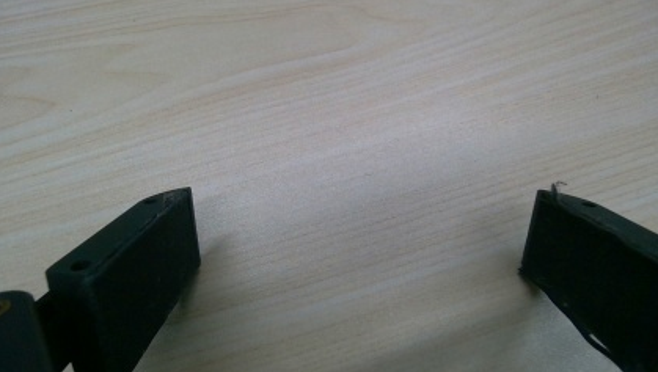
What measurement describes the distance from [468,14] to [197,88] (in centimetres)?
11.4

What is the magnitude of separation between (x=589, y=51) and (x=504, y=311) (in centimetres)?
11.0

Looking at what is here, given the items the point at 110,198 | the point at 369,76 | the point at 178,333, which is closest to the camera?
the point at 178,333

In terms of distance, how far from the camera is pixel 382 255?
9.5 centimetres

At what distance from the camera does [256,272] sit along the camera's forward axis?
3.66 inches

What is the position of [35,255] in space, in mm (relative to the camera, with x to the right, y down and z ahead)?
(-83, 20, 95)

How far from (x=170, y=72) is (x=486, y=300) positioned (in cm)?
13.0

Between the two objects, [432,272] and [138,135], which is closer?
[432,272]

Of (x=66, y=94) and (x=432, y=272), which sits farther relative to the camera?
(x=66, y=94)

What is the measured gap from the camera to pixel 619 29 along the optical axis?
0.136 meters

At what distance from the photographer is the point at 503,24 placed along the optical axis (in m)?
0.138

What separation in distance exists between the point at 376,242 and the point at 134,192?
76 millimetres

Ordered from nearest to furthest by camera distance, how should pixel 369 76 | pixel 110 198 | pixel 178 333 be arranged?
1. pixel 178 333
2. pixel 110 198
3. pixel 369 76

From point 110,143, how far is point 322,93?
74 millimetres

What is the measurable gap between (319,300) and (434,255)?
3.4 cm

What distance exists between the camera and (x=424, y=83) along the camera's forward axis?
12.3 centimetres

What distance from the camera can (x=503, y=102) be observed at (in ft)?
0.391

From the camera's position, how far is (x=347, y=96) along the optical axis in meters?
0.121

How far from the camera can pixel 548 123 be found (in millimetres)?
115

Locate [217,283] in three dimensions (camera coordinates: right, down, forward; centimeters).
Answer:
(-3.0, 2.7, 9.2)

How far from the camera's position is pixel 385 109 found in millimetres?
118

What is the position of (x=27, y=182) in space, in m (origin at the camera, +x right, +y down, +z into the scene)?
(-0.095, -0.001, 0.106)

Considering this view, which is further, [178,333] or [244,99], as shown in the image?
[244,99]
